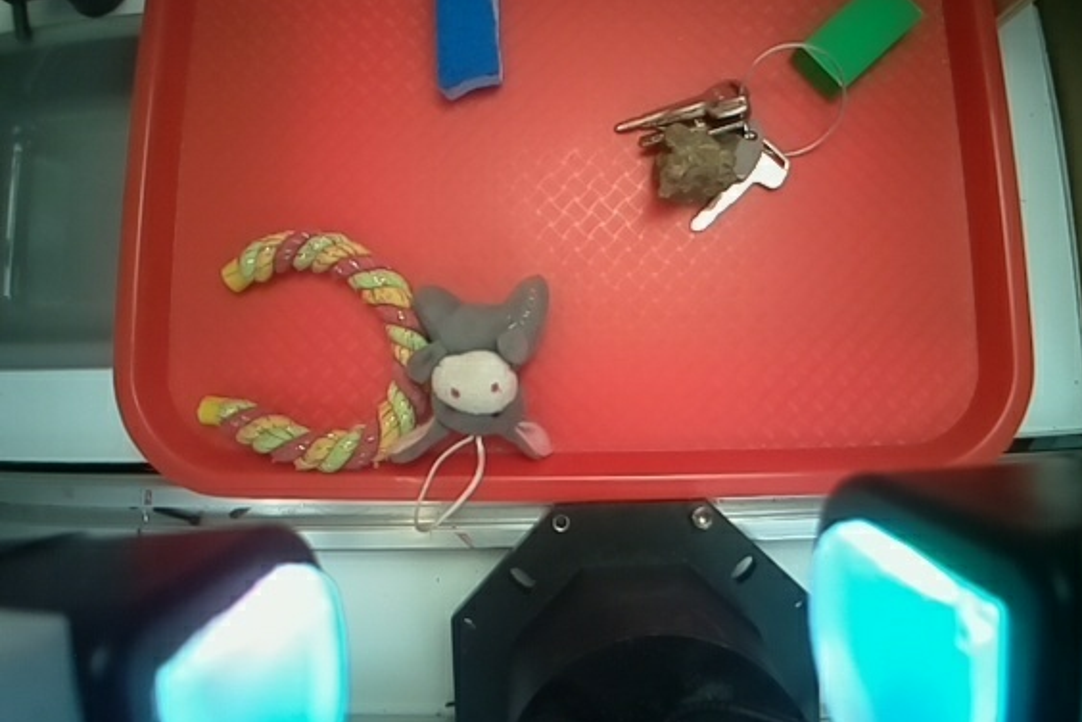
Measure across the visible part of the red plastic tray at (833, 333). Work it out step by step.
Physical size ≈ 41.1 cm
Edge pixels: (129, 180), (1013, 180)
Size in pixels = 1013 - 129 = 884 px
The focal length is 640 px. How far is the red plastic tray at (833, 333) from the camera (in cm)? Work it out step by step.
Depth = focal length × physical size / size in pixels = 640 × 41.1 / 884 = 29.8 cm
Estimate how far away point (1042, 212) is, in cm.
31.8
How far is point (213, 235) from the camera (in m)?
0.29
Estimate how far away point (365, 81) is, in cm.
29.6
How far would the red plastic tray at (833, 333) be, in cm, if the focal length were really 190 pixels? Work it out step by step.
Depth = focal length × physical size / size in pixels = 190 × 41.1 / 884 = 8.8 cm
